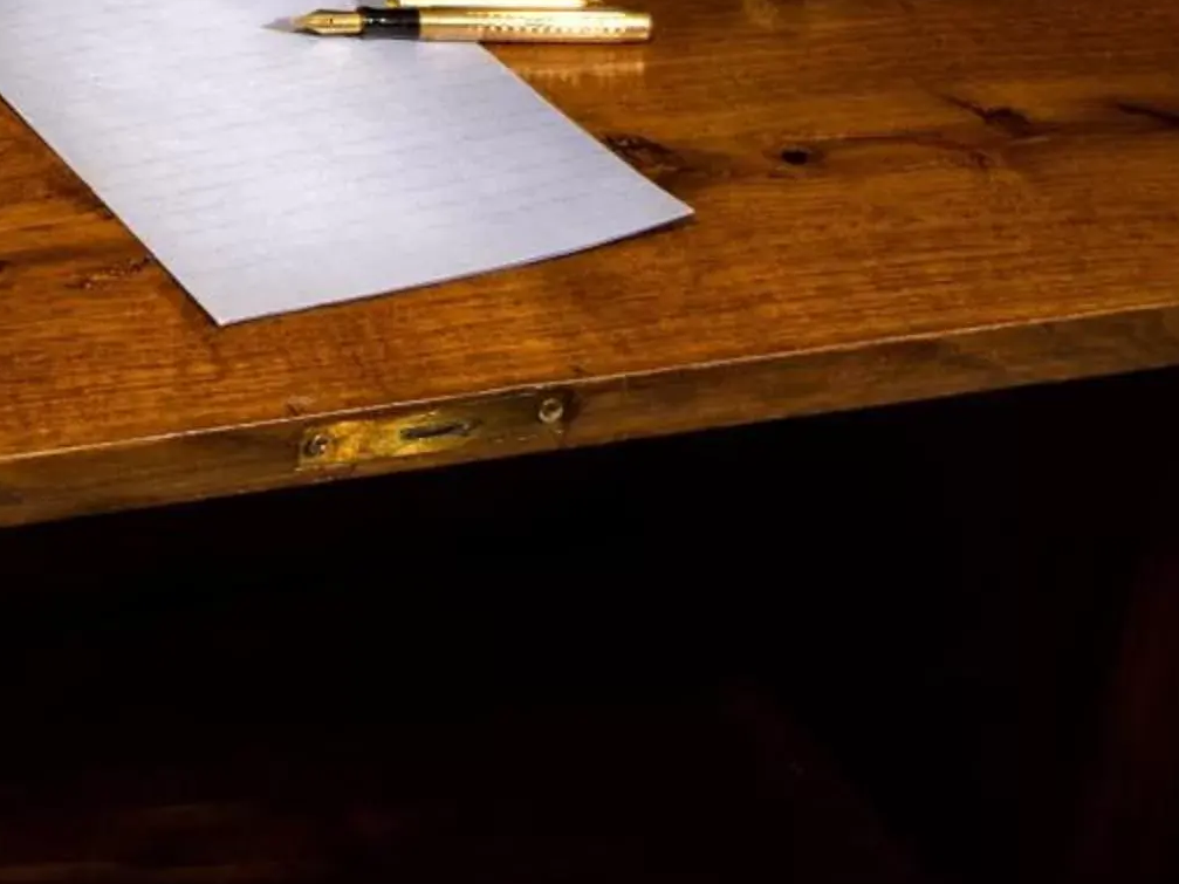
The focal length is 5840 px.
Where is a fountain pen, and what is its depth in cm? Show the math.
Position in the image: (484, 24)
Edges: (294, 20), (649, 27)
Size in the image = sqrt((649 - 294)^2 + (27 - 20)^2) = 355 px
Real size ≈ 12.2 cm
Distance = focal length * real size / size in the image = 5840 * 12.2 / 355 = 200.7 cm
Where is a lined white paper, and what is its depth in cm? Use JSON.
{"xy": [231, 83], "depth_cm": 197.1}
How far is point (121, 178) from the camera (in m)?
1.913
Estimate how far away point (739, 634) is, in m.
2.636
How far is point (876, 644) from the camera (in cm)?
253.2
